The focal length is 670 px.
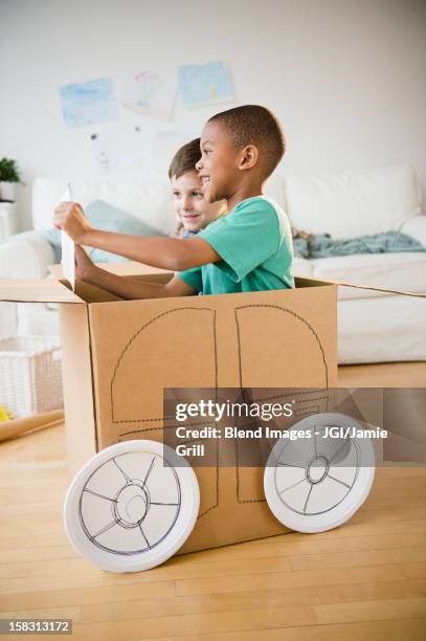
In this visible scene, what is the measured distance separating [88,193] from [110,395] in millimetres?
2194

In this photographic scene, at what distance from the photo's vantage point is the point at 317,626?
1.00m

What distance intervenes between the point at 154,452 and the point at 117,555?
194 millimetres

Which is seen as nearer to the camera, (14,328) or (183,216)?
(183,216)

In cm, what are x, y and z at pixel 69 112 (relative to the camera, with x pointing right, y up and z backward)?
(-79, 115, -372)

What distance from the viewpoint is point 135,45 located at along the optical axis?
145 inches

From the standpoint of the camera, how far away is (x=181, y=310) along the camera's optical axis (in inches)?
45.8

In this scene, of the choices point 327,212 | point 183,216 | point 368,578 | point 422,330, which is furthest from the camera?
point 327,212

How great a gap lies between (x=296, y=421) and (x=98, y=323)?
42cm

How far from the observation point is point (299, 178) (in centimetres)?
352

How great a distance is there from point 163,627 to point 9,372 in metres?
1.27

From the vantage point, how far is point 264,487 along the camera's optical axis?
125 cm

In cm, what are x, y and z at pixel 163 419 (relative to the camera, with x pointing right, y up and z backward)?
(-9, -17, -119)

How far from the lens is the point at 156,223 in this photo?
315cm

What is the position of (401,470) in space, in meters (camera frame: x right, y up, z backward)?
(0.45, -0.36, -1.61)

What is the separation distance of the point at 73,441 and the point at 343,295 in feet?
5.08

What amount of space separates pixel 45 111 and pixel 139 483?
303 cm

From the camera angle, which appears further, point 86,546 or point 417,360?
point 417,360

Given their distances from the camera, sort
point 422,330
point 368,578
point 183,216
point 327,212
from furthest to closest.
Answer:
1. point 327,212
2. point 422,330
3. point 183,216
4. point 368,578

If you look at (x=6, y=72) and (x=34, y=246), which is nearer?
(x=34, y=246)

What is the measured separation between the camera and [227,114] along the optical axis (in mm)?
1295

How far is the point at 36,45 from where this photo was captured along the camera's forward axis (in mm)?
3670

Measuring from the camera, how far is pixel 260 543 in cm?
128
